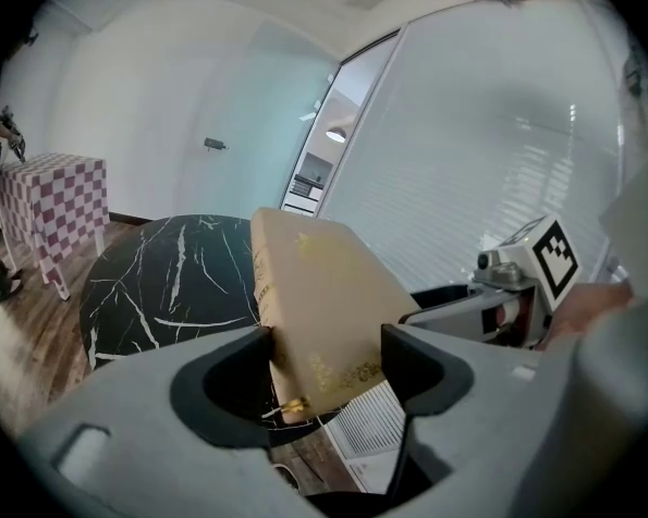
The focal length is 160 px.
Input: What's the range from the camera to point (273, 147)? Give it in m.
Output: around 1.379 metres
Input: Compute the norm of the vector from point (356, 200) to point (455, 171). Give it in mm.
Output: around 428 millimetres
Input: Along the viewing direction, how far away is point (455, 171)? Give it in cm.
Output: around 37.1 centimetres
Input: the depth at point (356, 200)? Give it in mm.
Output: around 719 millimetres
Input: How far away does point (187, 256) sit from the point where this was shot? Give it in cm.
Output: around 37.6 centimetres
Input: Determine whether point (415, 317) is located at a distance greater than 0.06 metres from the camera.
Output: yes
